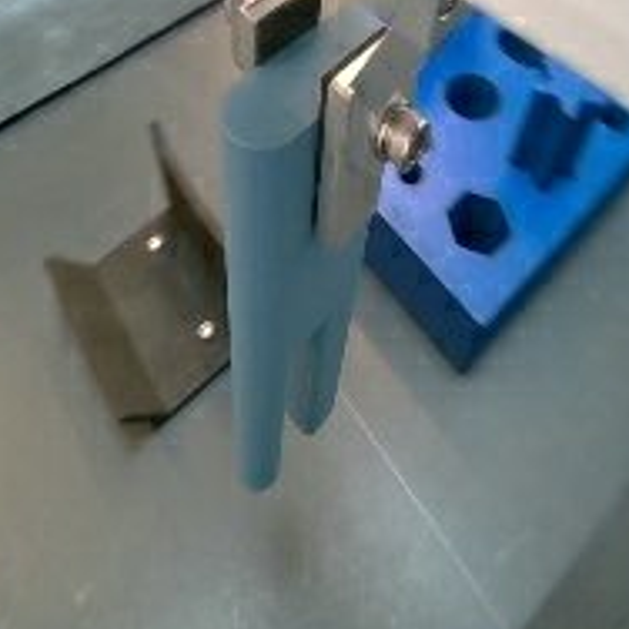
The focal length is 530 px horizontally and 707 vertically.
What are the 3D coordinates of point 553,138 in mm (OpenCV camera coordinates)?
(157, -87, 352)

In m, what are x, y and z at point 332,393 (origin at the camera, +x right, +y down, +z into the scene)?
(0.008, 0.026, 0.235)

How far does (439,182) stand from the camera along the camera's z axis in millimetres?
377

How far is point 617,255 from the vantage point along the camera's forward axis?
416mm

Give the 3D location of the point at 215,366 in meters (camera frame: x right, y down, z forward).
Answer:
(-0.069, 0.027, 0.363)

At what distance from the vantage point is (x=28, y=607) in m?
0.302

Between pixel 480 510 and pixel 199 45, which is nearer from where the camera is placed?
pixel 480 510

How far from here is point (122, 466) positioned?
0.339 metres

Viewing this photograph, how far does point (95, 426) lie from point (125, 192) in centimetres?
16.2

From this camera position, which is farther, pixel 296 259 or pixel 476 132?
pixel 476 132

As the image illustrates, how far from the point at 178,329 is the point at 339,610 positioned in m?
0.177

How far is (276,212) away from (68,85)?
1.488 ft

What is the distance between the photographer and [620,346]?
38.3cm

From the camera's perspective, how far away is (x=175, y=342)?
14.54 inches

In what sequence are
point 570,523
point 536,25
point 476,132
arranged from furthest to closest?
point 476,132
point 570,523
point 536,25

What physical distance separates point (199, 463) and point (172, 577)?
0.055 meters

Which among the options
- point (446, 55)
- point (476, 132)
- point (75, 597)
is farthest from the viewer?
point (446, 55)

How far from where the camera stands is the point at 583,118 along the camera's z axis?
346mm

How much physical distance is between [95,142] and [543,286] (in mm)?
389

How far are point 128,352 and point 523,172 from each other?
29.6 centimetres

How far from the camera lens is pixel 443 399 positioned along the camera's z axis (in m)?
0.364

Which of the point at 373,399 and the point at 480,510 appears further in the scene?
the point at 373,399

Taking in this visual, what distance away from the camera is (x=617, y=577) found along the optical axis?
0.975 ft
